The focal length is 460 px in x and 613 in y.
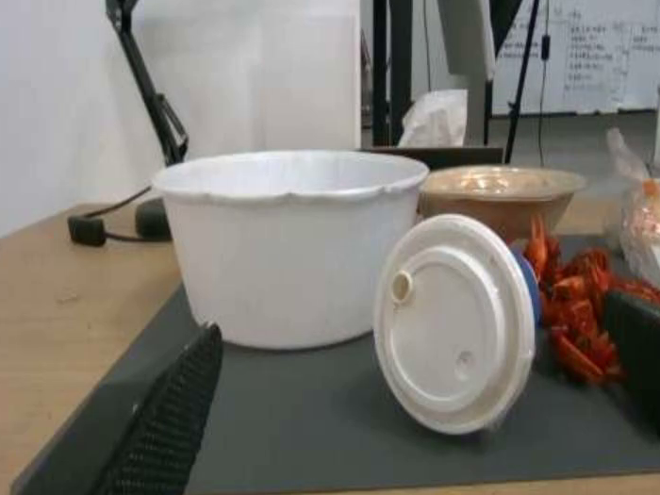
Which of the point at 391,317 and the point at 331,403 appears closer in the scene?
the point at 391,317

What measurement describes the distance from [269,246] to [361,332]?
0.288 feet

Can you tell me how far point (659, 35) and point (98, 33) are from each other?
2716mm

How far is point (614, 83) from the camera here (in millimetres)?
2418

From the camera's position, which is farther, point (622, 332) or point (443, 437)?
point (443, 437)

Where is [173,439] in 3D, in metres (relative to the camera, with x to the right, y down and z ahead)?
(-0.032, 0.029, 0.095)

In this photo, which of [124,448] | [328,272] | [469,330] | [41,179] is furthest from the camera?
[41,179]

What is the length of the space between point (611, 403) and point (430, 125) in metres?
0.530

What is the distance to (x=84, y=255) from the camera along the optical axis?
0.568m

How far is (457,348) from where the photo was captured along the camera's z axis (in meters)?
0.222

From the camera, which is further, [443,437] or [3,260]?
[3,260]

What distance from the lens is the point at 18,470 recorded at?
0.244 m

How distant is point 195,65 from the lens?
0.787 meters

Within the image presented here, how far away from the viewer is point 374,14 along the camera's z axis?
1.350 meters

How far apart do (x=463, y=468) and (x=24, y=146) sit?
33.14 inches

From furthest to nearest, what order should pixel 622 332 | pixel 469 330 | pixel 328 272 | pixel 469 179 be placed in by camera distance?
1. pixel 469 179
2. pixel 328 272
3. pixel 469 330
4. pixel 622 332

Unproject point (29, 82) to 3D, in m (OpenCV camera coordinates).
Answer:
(-0.479, -0.197, 0.788)

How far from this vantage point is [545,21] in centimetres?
236.6

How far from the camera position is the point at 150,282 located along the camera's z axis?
482 millimetres

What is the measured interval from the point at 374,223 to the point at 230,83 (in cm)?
54.6

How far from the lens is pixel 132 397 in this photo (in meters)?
0.089

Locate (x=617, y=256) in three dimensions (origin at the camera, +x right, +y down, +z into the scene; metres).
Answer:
(0.322, 0.008, 0.493)

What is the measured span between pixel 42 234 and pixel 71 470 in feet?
2.233
